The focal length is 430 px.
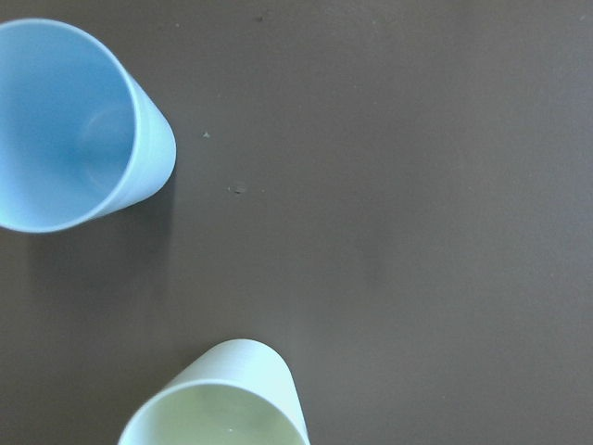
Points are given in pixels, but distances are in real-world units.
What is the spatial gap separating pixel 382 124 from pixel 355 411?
161mm

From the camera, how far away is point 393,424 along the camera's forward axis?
0.243 metres

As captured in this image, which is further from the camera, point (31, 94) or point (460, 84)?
point (460, 84)

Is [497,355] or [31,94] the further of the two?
[497,355]

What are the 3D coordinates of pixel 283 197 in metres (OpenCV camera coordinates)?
(-0.008, -0.013, 0.237)

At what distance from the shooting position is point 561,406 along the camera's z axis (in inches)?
9.52

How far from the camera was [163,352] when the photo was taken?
0.791 ft

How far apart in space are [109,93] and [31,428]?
19.4 centimetres

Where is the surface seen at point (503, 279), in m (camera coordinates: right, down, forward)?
(0.115, 0.033, 0.239)

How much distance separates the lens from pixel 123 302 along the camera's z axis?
240mm

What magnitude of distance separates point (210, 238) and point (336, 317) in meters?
0.083

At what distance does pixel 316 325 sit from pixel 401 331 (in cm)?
4.8

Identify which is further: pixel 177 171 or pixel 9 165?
pixel 177 171

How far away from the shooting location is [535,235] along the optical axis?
0.781 ft

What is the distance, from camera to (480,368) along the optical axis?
0.241 m

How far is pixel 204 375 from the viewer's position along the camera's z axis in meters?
0.169

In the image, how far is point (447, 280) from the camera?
0.239 meters

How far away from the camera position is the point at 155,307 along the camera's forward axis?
0.240m

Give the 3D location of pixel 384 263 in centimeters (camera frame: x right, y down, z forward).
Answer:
(4.8, 2.4, 23.9)

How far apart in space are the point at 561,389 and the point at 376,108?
190 millimetres

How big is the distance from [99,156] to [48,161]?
0.028 m
